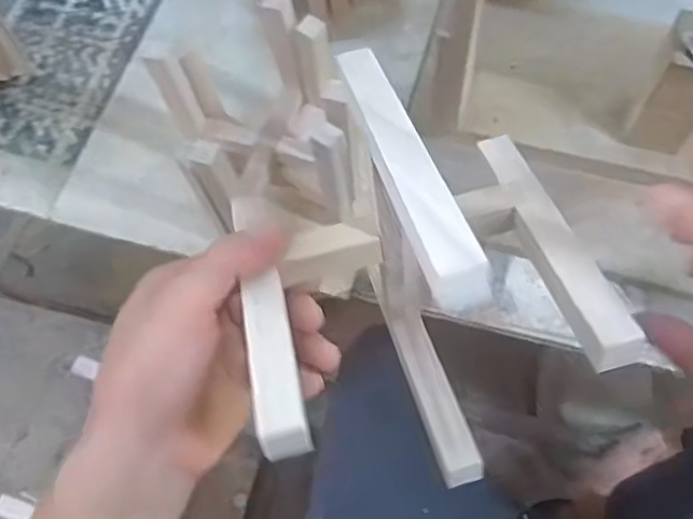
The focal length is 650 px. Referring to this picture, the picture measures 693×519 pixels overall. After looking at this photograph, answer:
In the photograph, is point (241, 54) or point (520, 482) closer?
point (241, 54)

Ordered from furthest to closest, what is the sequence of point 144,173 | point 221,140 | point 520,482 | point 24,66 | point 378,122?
point 520,482, point 24,66, point 144,173, point 221,140, point 378,122

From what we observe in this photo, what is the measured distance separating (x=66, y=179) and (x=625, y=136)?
544 millimetres

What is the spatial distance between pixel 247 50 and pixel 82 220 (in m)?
0.247

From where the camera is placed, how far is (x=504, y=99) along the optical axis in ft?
2.044

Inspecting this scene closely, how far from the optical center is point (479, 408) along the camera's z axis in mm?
1166

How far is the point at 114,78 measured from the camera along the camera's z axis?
2.330ft

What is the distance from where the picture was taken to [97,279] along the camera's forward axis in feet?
4.580

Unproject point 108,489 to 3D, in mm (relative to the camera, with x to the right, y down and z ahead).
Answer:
(-102, 99, 282)

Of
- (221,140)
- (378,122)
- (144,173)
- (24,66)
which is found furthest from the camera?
(24,66)

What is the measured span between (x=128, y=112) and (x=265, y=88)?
141 millimetres

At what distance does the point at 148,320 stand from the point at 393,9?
53.4 centimetres

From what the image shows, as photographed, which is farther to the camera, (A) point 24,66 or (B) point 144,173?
(A) point 24,66

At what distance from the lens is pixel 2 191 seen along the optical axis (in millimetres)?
661

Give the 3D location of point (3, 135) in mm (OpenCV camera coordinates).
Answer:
(-353, -129, 681)

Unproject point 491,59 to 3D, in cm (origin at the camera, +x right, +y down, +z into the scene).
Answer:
(14.4, -19.8, 63.8)

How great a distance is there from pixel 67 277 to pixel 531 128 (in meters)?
1.070

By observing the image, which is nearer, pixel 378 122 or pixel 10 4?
pixel 378 122

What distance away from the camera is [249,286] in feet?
1.010

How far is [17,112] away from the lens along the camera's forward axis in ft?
2.266

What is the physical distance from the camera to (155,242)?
0.618 metres

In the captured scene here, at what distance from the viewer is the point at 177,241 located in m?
0.622

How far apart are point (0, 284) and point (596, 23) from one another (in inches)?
44.68
